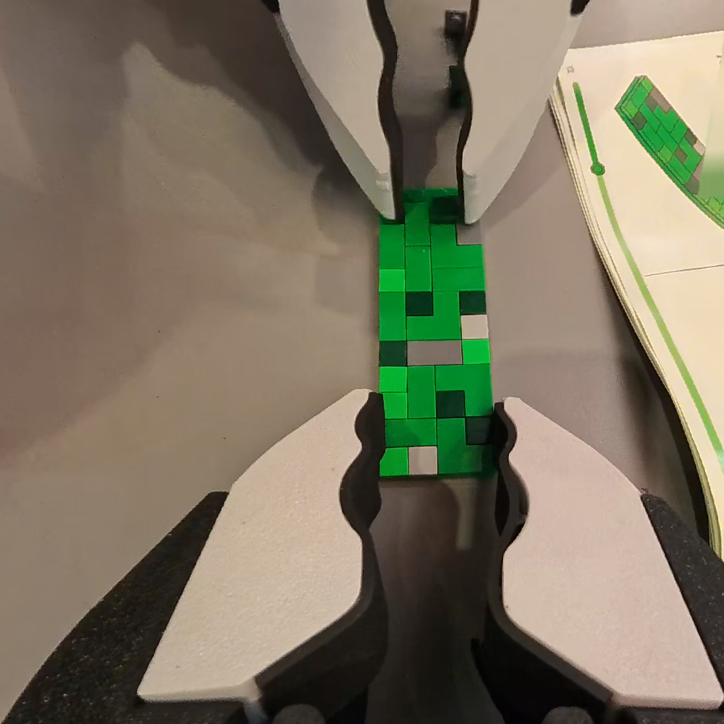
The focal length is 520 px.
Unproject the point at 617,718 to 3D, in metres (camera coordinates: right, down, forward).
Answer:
(0.031, 0.042, 0.052)

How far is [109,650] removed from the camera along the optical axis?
67 millimetres

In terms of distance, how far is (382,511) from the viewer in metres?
0.139

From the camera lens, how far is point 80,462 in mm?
157

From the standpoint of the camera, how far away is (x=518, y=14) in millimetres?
126

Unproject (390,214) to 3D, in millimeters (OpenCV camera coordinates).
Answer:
(11, -43, 168)

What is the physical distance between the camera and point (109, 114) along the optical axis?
21.2 centimetres

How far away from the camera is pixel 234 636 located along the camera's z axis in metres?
0.067

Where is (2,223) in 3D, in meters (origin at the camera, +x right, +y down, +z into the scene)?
(-0.112, -0.041, 0.196)

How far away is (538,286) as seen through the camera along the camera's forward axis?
162mm

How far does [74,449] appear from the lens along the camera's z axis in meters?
0.159

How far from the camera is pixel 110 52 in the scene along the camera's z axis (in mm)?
225
